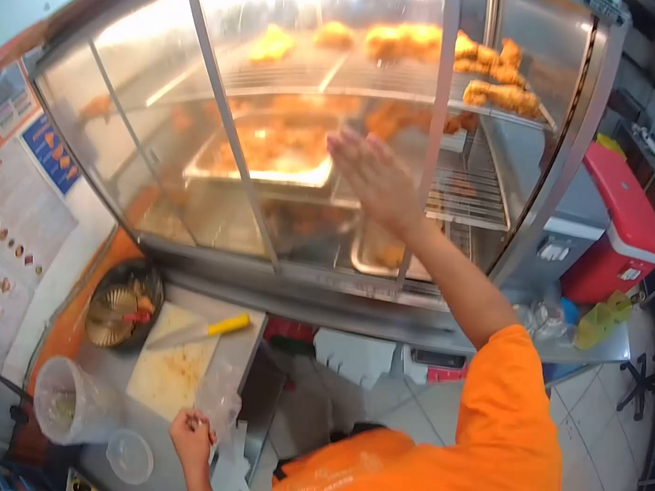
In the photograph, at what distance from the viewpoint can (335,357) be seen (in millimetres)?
1204

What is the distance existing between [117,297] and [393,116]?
105.0 centimetres

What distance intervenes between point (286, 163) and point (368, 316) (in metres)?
0.599

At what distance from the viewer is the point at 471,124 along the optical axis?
2.147 ft

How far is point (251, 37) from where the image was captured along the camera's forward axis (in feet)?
1.547

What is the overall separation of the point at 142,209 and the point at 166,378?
0.576 m

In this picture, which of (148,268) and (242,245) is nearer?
(242,245)

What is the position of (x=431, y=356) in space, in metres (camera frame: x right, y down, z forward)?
(0.519, 0.548, 1.289)

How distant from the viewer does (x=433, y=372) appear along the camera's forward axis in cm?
125.1

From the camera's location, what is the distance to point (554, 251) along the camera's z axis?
571 millimetres

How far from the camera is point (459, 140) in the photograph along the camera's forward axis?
863 mm

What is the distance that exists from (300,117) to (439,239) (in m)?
0.469

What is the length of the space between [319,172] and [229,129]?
7.33 inches

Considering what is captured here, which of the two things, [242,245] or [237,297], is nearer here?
[242,245]

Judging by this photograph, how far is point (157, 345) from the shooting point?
29.42 inches

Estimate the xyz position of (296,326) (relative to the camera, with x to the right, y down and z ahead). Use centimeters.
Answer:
(-15.8, 41.1, 142.1)

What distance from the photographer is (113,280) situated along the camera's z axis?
2.824 feet

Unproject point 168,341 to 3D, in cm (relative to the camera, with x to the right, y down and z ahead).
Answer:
(-48.2, 29.5, 75.0)

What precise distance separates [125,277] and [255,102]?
758mm

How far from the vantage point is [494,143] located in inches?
24.43
